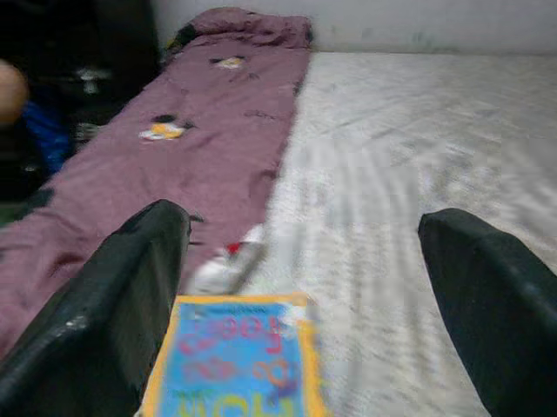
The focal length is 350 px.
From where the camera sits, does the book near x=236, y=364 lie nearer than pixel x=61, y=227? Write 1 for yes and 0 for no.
1
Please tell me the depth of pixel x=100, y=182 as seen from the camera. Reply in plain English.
Pixel x=100, y=182 has a depth from the camera of 60.5 cm.
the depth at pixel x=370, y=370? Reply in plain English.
The estimated depth of pixel x=370, y=370 from the camera is 35.9 cm.
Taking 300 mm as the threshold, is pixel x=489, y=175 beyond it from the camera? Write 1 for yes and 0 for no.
1
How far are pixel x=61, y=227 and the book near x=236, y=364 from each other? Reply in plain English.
The distance from pixel x=61, y=227 to the book near x=236, y=364 is 33.2 cm.
